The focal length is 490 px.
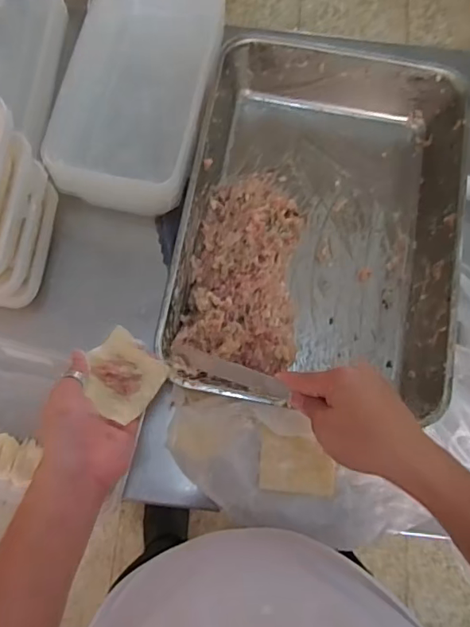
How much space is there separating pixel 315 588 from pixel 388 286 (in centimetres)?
42.3

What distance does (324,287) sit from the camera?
26.63 inches

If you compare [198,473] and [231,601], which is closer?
[231,601]

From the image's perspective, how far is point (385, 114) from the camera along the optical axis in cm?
74.8

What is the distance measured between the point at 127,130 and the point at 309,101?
27.7cm

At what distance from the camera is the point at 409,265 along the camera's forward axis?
68.4 cm

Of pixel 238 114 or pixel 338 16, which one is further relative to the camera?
pixel 338 16

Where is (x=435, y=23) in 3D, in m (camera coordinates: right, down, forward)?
(0.800, -1.161, 2.020)

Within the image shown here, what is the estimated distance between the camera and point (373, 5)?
2046 mm

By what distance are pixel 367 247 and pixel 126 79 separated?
416mm

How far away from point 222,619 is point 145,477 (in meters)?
0.29

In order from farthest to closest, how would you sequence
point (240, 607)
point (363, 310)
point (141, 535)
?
1. point (141, 535)
2. point (363, 310)
3. point (240, 607)

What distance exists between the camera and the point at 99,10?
668 millimetres

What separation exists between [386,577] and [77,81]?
1.53 metres

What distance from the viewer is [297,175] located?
0.72 metres

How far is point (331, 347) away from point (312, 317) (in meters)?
0.05

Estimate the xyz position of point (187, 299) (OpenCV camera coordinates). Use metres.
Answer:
(-0.061, -0.018, 0.622)

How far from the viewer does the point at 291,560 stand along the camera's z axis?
41.1 cm

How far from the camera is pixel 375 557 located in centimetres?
151.7

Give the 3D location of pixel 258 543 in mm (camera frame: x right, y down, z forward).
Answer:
(22, 214, 454)

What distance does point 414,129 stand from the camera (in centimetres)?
74.5

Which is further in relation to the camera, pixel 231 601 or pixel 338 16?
pixel 338 16

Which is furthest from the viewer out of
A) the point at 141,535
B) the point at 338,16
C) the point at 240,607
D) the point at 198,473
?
the point at 338,16
